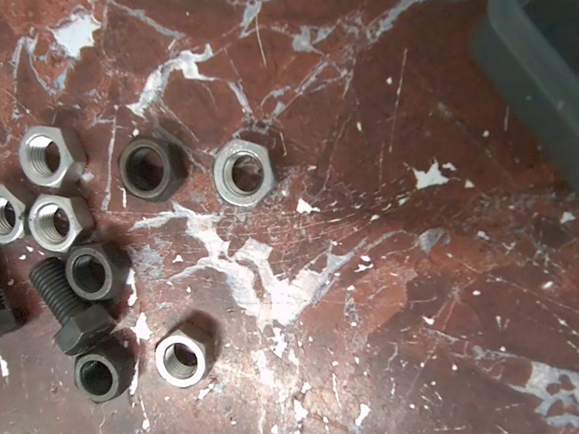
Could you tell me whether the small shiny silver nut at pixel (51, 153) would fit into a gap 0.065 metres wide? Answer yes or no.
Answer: Yes
